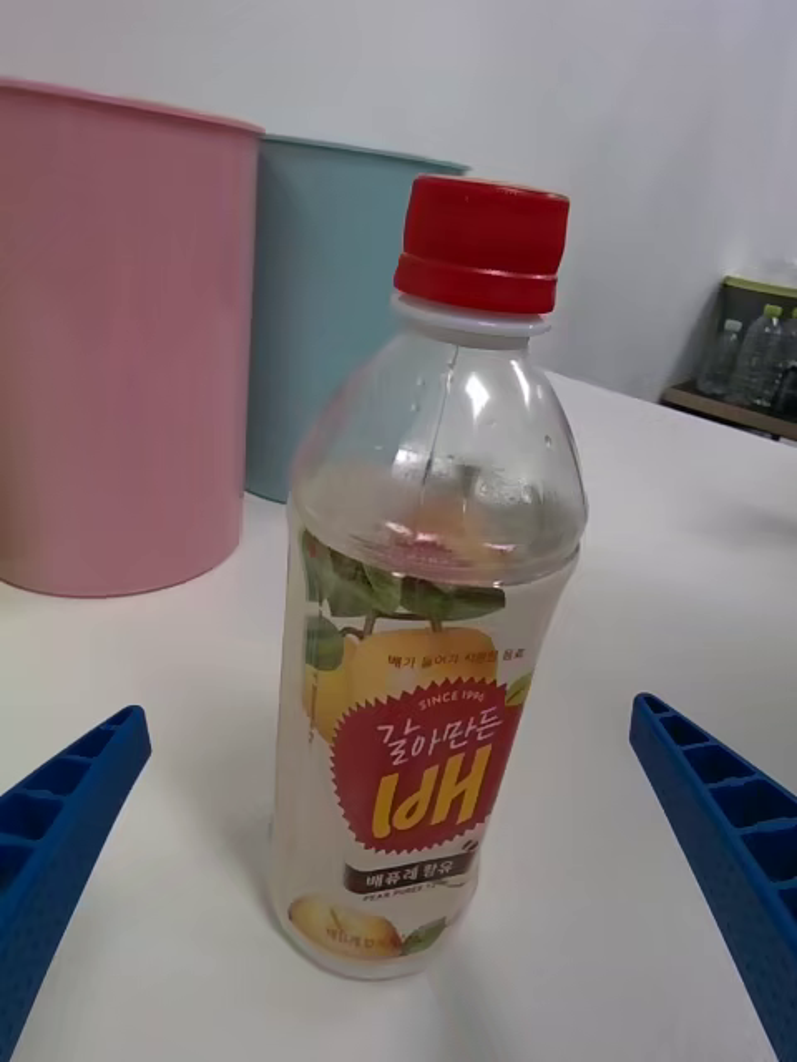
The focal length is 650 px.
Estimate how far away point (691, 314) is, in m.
1.327
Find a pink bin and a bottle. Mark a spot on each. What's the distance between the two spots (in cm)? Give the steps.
Pink bin: pixel (125, 271), depth ~ 26.7 cm
Bottle: pixel (432, 533), depth ~ 12.1 cm
Difference in the image plane ~ 16.1 cm
Depth difference = 26.7 - 12.1 = 14.6 cm
Distance = sqrt(difference in the image plane**2 + depth difference**2) = sqrt(16.1**2 + 14.6**2) = 21.7 cm
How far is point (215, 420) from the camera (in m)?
0.333
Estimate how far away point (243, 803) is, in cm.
23.9
